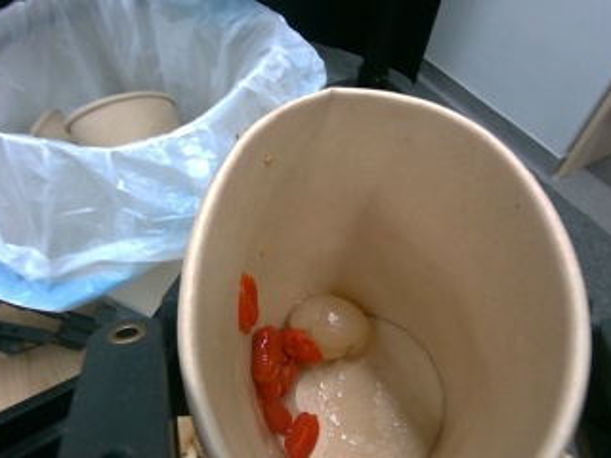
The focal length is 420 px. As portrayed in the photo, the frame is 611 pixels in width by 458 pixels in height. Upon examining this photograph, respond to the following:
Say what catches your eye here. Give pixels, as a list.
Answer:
- paper cup (377, 277)

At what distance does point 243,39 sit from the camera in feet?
1.028

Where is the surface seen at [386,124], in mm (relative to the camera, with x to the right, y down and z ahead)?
(20, -26, 101)

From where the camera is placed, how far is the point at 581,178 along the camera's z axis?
1.472 metres

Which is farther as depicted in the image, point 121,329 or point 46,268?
point 46,268

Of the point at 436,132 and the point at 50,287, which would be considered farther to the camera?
the point at 50,287

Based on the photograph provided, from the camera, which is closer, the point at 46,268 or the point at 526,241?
the point at 526,241

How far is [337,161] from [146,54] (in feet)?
1.016

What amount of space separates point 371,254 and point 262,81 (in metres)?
0.156

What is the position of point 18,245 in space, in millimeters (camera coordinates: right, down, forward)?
(-155, 9, 228)

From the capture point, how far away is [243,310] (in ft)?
0.331

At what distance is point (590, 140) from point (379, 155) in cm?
159.9

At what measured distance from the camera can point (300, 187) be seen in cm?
11.7

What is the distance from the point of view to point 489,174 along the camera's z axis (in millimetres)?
88

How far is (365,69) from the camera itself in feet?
5.428

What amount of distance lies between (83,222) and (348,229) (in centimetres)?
14.9

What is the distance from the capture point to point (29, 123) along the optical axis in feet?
1.047

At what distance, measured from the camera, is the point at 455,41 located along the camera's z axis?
5.387ft
